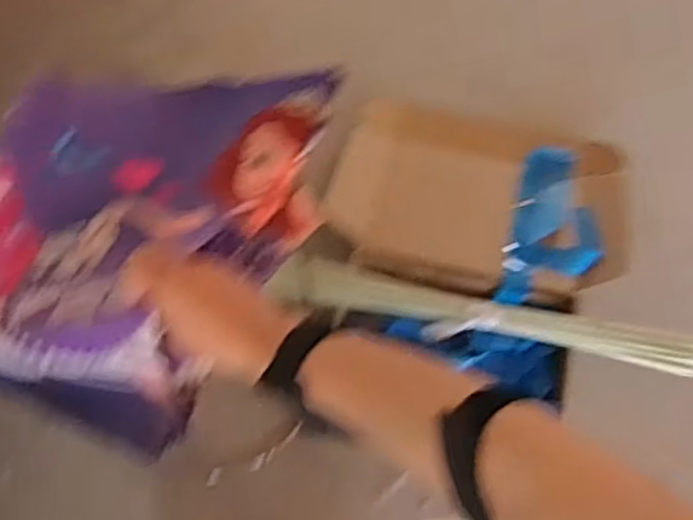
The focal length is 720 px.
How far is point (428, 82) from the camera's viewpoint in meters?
1.321

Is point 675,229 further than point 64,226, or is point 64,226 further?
point 675,229

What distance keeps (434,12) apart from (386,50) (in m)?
0.107

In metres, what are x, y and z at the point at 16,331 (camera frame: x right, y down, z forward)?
(-0.279, 0.061, 0.606)

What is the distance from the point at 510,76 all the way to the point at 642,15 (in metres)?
0.232

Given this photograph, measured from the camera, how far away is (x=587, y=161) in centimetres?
120.6

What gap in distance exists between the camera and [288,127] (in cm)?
71.6

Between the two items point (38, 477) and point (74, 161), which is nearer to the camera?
point (74, 161)

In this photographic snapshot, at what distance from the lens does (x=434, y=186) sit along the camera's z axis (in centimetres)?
134.2

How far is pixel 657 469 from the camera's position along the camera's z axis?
1.070 m

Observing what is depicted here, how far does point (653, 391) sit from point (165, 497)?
0.731 meters

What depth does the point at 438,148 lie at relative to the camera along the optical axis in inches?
52.52

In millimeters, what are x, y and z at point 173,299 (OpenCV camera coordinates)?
(-125, 28, 522)

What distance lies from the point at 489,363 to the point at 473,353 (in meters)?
0.033

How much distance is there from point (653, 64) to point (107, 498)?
110.6 cm

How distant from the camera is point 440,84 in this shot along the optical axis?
4.309ft

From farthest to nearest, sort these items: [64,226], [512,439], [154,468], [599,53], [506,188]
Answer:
[506,188] > [599,53] > [154,468] > [64,226] > [512,439]

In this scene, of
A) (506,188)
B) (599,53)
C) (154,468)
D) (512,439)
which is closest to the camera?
(512,439)

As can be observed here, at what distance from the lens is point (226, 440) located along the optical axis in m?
1.046

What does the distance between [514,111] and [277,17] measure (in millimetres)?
463

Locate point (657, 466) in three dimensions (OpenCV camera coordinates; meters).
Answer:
(0.457, 0.303, 1.075)

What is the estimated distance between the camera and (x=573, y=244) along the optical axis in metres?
1.090

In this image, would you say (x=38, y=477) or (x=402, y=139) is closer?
(x=38, y=477)
